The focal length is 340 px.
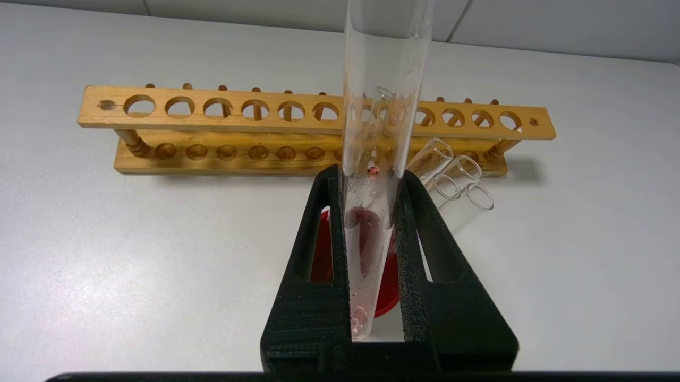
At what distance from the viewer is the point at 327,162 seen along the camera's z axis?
1.176 feet

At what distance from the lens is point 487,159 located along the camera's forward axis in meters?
0.393

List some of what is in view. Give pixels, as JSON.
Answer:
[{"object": "slim clear test tube", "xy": [372, 223]}]

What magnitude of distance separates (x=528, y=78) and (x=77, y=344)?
1.962 feet

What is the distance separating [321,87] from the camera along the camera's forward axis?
41.9 cm

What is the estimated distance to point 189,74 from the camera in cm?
39.7

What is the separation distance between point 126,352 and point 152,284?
0.054 metres

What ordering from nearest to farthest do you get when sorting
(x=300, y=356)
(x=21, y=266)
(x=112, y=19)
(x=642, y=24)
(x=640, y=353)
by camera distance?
1. (x=300, y=356)
2. (x=21, y=266)
3. (x=640, y=353)
4. (x=112, y=19)
5. (x=642, y=24)

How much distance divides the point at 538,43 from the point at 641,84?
18.0cm

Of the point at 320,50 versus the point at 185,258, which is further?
the point at 320,50

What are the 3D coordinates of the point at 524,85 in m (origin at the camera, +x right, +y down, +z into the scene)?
(0.265, -0.146, 0.481)

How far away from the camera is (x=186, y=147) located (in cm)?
34.0

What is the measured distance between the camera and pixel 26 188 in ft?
1.027

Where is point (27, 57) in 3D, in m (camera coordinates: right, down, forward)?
(-0.338, -0.144, 0.373)

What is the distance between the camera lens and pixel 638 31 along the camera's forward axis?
502 mm

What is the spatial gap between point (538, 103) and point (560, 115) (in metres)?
0.033

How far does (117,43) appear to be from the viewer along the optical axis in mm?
399
